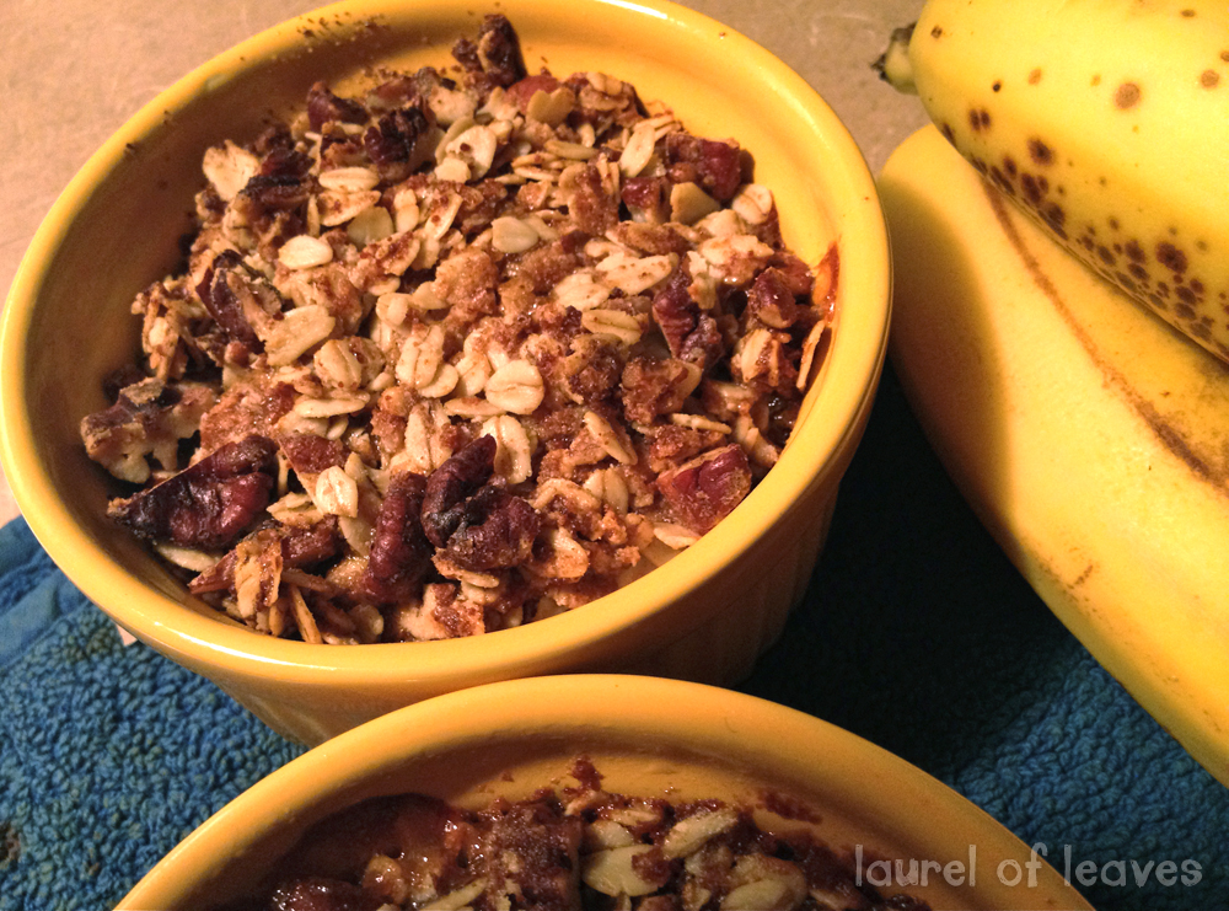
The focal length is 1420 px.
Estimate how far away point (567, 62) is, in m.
0.18
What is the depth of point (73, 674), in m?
0.18
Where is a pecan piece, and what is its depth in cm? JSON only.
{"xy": [204, 498], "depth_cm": 15.3}
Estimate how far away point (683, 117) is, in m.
0.18
